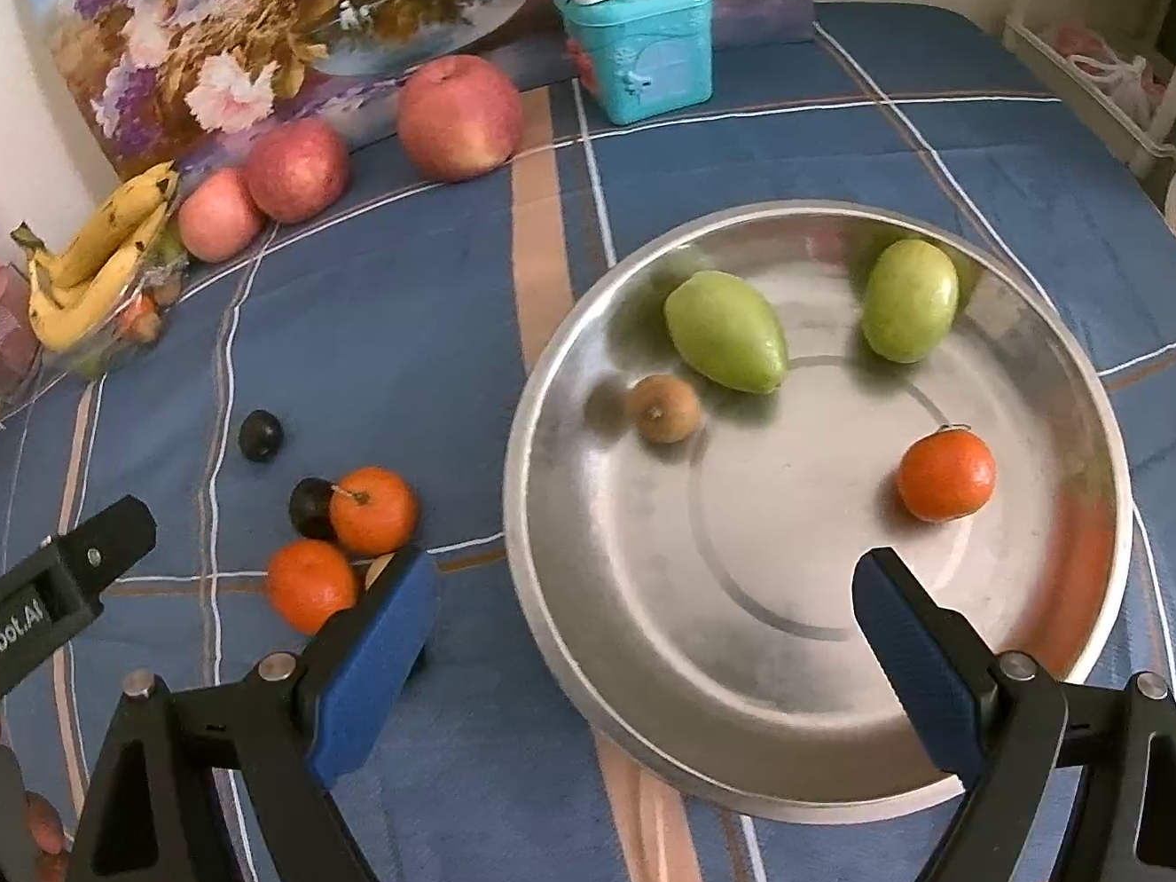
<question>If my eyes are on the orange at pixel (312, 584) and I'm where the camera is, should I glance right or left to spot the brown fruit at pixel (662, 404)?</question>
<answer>Right</answer>
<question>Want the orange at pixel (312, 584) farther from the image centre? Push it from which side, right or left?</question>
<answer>Right</answer>
